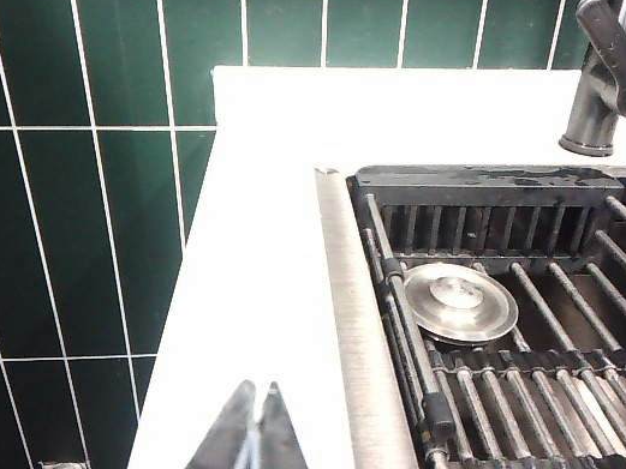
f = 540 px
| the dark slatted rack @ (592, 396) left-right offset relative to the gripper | 180 mm right. |
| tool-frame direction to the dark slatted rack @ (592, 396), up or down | Down. |
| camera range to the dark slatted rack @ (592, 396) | 338 mm. |
